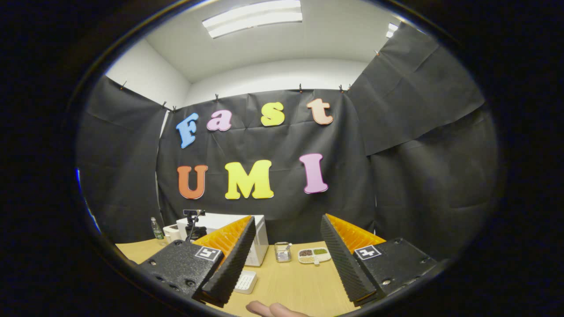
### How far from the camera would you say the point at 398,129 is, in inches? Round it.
25

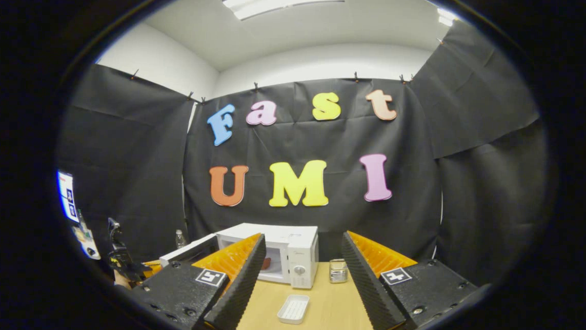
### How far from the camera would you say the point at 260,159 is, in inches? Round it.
42

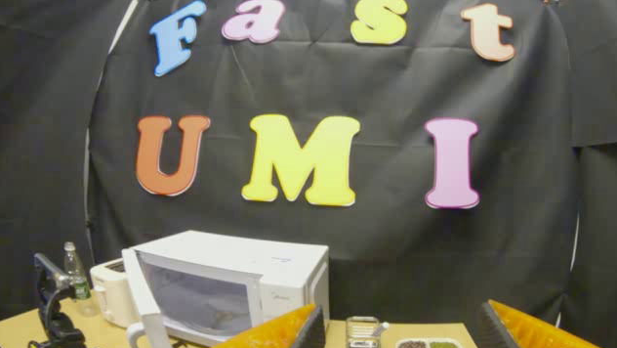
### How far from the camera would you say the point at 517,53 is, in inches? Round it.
35

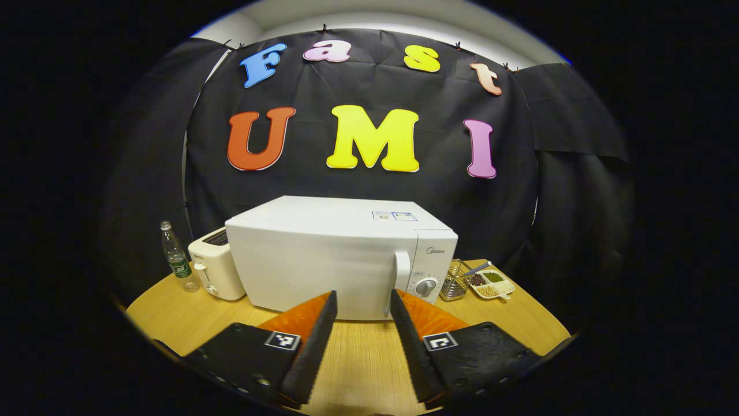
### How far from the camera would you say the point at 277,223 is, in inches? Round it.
11

